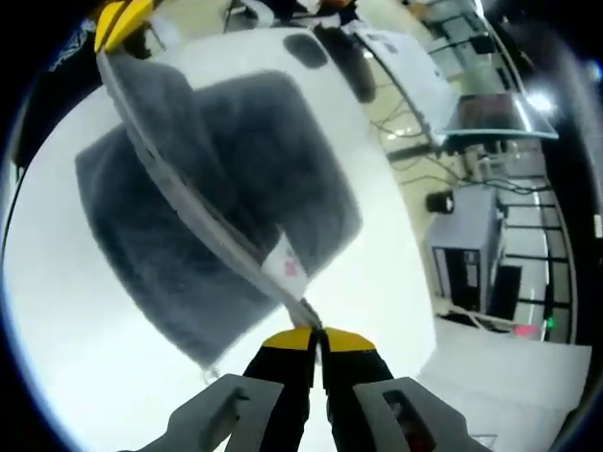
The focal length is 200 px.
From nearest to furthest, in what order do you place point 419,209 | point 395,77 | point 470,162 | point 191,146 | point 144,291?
point 144,291
point 191,146
point 395,77
point 419,209
point 470,162

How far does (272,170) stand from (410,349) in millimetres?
651

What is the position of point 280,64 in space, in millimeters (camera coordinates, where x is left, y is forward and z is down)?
(43, 281, -291)

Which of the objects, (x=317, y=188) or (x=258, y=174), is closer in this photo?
(x=258, y=174)

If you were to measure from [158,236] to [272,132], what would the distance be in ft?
0.68

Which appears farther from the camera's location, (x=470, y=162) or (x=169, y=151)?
(x=470, y=162)

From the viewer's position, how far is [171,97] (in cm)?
19.1

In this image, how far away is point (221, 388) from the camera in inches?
1.87

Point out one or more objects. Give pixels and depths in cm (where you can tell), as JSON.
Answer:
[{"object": "towel", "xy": [222, 187], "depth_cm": 23.9}, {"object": "white label", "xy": [284, 266]}]

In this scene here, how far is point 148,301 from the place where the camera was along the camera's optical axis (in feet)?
0.60

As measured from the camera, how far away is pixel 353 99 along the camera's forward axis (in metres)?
0.36

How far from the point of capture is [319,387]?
322 millimetres

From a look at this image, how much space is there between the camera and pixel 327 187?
1.061ft

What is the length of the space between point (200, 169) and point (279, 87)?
18.7 cm

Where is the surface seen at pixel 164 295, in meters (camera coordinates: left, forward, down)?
(0.167, 0.196, 0.082)

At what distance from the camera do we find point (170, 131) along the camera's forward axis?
0.19 meters

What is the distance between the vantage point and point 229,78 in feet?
0.78

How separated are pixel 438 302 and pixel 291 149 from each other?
2.68 metres
